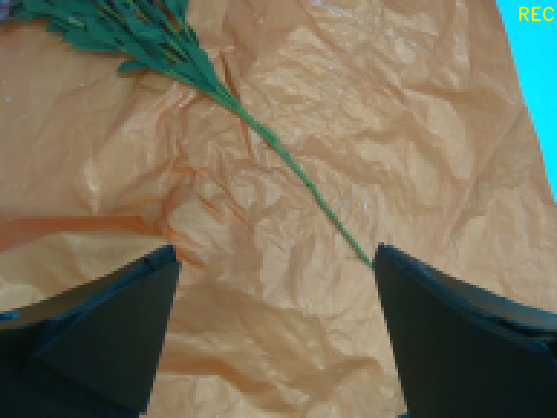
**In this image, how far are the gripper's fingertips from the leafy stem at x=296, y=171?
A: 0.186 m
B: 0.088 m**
A

